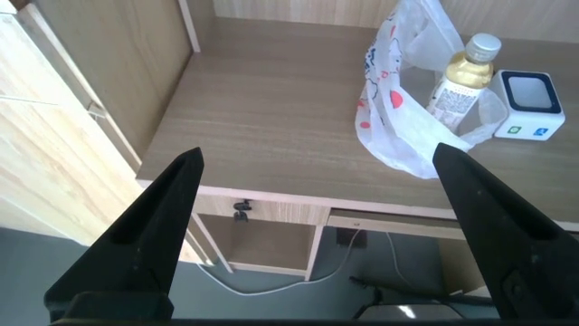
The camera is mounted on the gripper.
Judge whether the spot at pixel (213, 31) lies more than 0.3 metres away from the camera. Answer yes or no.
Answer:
Yes.
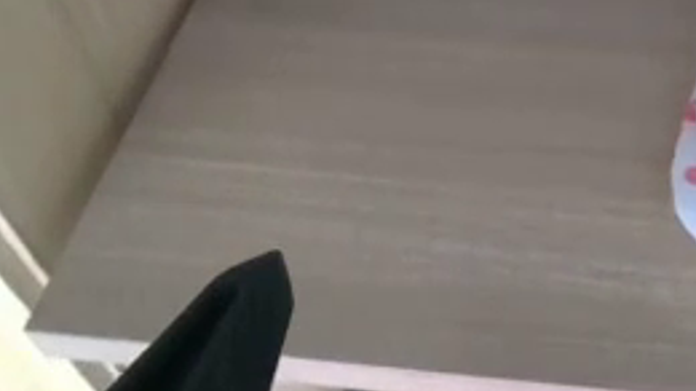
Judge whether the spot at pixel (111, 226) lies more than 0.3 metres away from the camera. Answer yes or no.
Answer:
Yes.
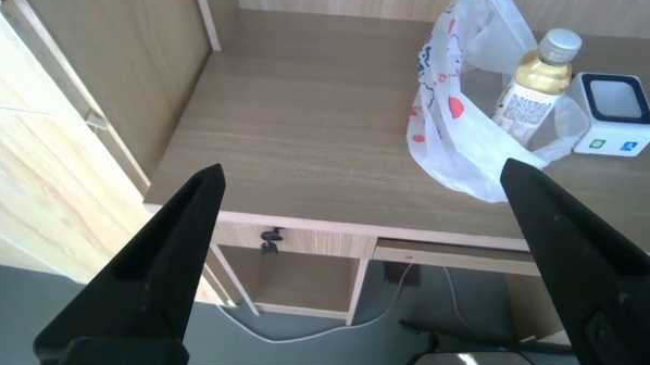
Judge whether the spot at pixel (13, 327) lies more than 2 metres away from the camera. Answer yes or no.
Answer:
No.
